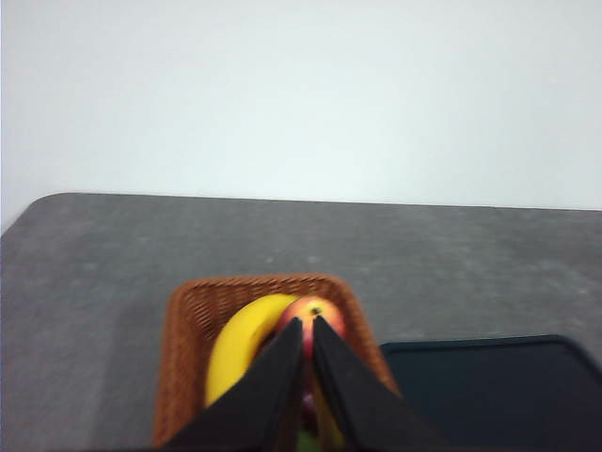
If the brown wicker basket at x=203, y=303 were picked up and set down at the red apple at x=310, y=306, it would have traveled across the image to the right.
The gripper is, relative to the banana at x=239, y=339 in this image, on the right.
